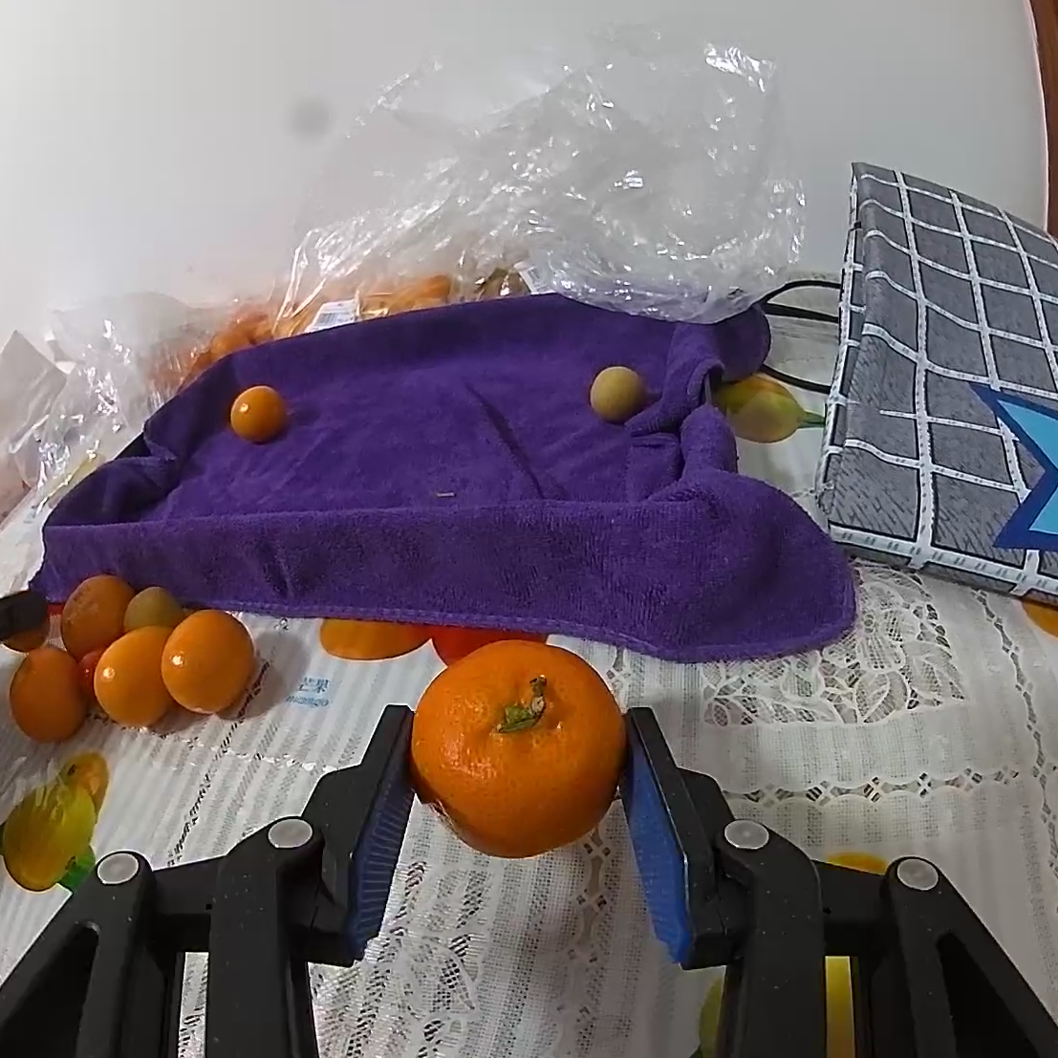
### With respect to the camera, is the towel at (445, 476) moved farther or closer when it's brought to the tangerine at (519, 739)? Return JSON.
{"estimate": "closer"}

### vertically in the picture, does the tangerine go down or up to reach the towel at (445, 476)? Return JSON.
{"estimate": "up"}

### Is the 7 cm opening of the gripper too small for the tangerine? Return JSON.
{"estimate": false}

